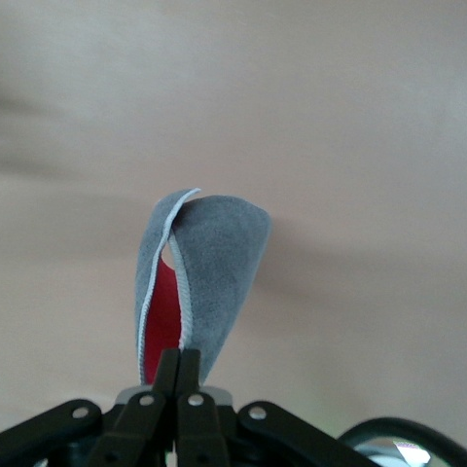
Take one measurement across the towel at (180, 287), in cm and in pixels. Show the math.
Physical size ≈ 5.6 cm
Edges: (136, 271), (241, 310)
Size in pixels = √((241 - 136)² + (310 - 271)²) = 112 px
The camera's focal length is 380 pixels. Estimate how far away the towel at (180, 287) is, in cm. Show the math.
Depth = focal length × physical size / size in pixels = 380 × 5.6 / 112 = 19.0 cm
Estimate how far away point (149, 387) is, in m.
0.13
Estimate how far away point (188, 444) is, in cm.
9.0
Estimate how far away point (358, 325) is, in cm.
60.1
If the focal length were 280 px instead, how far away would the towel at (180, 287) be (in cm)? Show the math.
Depth = focal length × physical size / size in pixels = 280 × 5.6 / 112 = 14.0 cm
